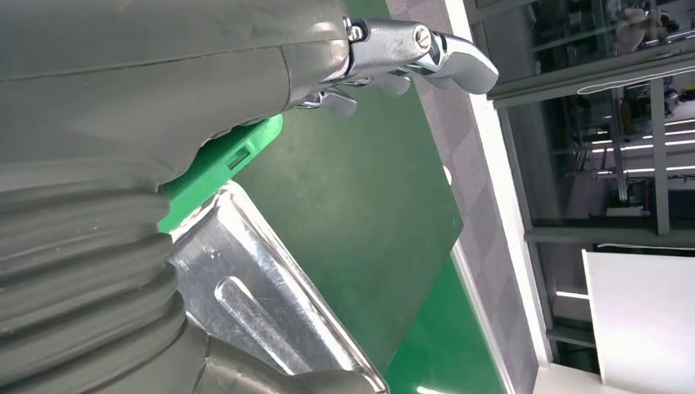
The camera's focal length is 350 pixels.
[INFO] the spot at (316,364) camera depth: 332 mm.
